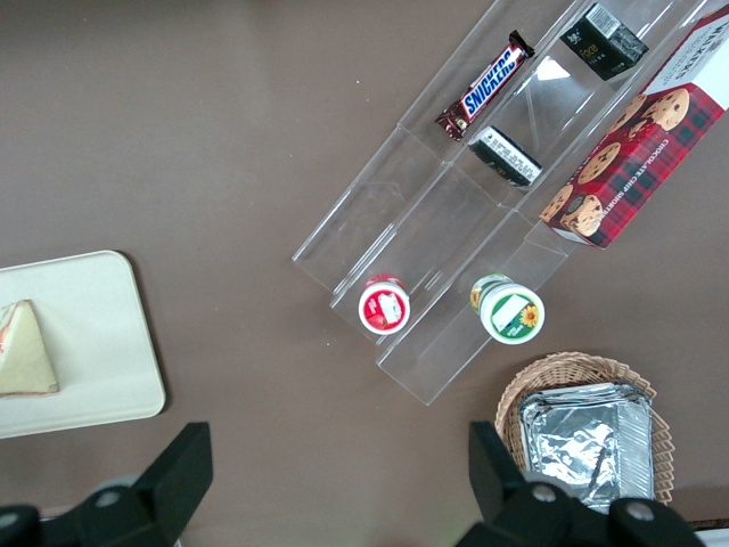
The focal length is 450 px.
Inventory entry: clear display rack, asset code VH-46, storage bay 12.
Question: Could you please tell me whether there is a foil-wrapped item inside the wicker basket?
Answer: Yes, there is.

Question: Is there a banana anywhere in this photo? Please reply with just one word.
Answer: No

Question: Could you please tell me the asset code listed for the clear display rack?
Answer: The asset code listed for the clear display rack is VH-46.

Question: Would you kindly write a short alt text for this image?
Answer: Packaged snacks and small tubs on a clear tiered rack, beside a wicker basket and a white plate on a brown surface.

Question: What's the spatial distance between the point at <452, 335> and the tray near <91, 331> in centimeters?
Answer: ~52.3 cm

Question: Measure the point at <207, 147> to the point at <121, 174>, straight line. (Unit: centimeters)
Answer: ~12.8 cm

